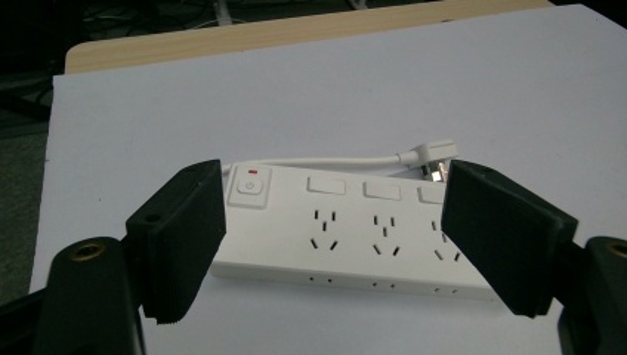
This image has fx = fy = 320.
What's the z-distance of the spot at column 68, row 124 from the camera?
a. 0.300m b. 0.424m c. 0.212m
a.
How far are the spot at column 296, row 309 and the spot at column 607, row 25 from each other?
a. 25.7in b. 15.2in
a.
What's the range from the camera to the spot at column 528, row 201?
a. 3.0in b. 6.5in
a.
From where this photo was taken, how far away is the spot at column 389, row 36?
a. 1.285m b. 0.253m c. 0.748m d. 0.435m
d.
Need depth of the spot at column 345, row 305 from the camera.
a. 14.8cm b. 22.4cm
b.
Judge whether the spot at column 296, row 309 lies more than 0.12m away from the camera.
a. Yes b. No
a.
